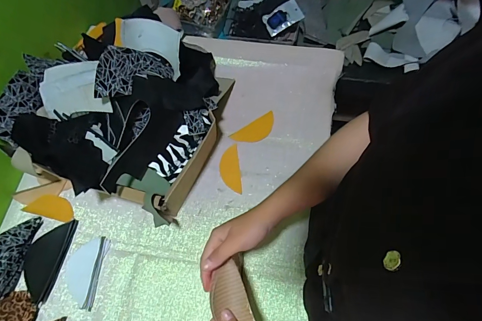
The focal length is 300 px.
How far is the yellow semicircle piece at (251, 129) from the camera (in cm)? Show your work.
Opposite edges: (230, 138), (273, 112)
True span ≈ 10.6 cm
Span in pixels = √((273 - 230)² + (138 - 112)²) = 50 px
Depth = focal length · true span / span in pixels = 300 · 10.6 / 50 = 63.6 cm
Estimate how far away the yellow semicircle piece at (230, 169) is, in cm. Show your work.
Opposite edges: (233, 144), (240, 194)
True span ≈ 10.2 cm
Span in pixels = √((240 - 233)² + (194 - 144)²) = 50 px
Depth = focal length · true span / span in pixels = 300 · 10.2 / 50 = 61.2 cm
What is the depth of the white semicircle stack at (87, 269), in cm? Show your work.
Opposite edges: (102, 236), (81, 309)
True span ≈ 13.4 cm
Span in pixels = √((102 - 81)² + (309 - 236)²) = 76 px
Depth = focal length · true span / span in pixels = 300 · 13.4 / 76 = 52.9 cm
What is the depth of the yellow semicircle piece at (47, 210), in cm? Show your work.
Opposite edges: (26, 205), (73, 218)
True span ≈ 9.5 cm
Span in pixels = √((73 - 26)² + (218 - 205)²) = 49 px
Depth = focal length · true span / span in pixels = 300 · 9.5 / 49 = 58.2 cm
